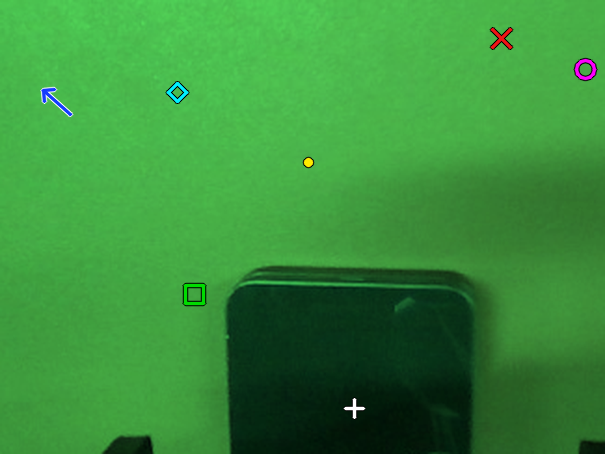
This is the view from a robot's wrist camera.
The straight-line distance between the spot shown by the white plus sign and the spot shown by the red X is 0.115 m.
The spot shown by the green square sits 0.230 m from the camera.
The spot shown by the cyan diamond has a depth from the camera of 0.219 m.
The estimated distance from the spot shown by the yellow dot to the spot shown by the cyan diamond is 0.044 m.
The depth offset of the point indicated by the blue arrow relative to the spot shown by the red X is 0.030 m.
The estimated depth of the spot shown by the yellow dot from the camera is 0.215 m.
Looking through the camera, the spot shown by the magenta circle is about 0.194 m away.
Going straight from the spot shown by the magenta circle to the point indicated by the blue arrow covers 0.160 m.
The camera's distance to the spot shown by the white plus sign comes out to 0.211 m.
